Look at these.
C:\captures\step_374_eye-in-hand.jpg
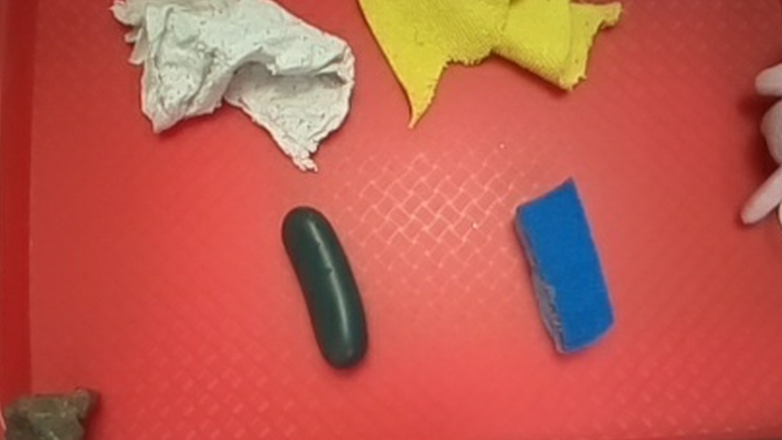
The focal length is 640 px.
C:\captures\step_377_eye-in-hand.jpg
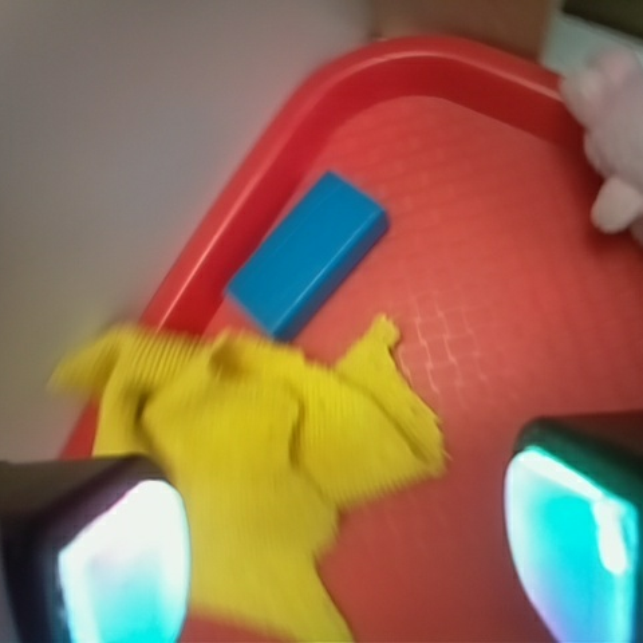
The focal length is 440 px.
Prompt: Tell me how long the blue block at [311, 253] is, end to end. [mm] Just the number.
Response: 63

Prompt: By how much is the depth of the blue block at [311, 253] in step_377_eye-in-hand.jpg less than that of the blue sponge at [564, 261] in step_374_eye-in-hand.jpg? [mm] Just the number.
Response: 118

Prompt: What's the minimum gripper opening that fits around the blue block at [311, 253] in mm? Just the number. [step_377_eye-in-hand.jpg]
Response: 34

